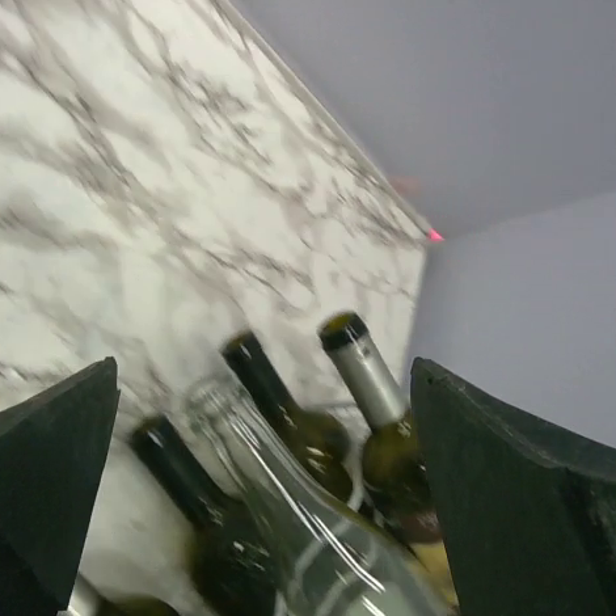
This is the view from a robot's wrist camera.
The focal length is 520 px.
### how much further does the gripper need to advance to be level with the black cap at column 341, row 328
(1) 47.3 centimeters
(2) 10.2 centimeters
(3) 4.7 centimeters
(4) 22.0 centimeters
2

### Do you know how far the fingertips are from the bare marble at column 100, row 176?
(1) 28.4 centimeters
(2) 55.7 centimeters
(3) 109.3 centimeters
1

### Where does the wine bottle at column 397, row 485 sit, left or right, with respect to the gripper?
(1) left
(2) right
2

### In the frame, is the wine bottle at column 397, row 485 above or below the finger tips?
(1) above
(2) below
2

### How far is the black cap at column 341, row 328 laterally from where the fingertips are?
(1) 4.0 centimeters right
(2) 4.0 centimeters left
1

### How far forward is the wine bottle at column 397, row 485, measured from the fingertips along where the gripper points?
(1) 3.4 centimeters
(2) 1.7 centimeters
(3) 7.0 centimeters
1

